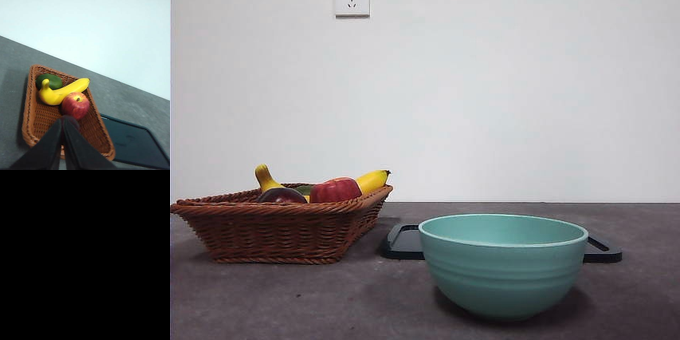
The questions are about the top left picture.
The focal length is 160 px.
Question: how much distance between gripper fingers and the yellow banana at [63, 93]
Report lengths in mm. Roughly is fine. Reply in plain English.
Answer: The straight-line distance between the gripper tips and the yellow banana at [63, 93] is 316 millimeters.

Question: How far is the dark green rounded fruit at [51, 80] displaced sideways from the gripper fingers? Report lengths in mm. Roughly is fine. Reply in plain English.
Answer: To be in line with the dark green rounded fruit at [51, 80], the fingertips should slide 32 millimeters to the left.

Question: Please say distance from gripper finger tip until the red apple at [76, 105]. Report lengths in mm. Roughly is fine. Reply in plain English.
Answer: Distance from the fingertips to the red apple at [76, 105]: 267 millimeters.

